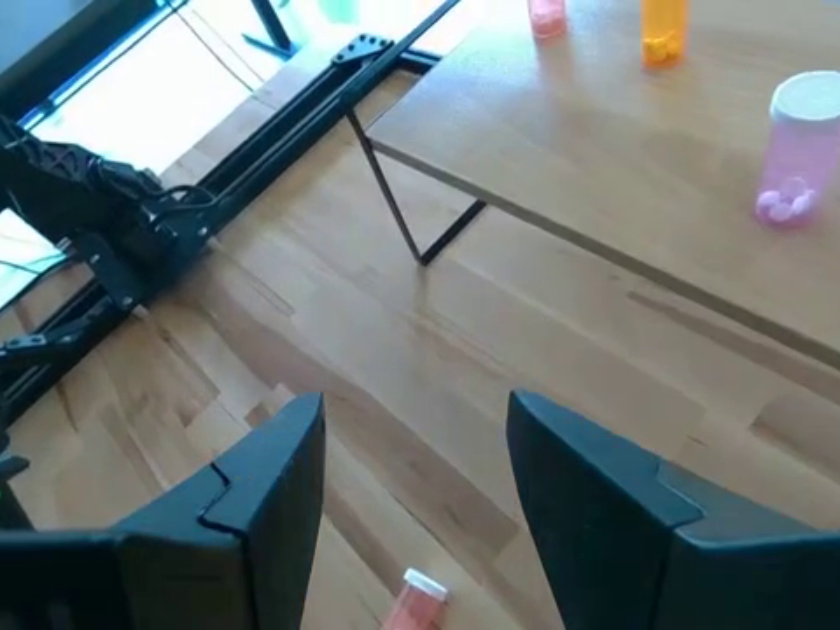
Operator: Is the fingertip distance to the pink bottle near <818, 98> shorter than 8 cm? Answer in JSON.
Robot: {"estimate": false}
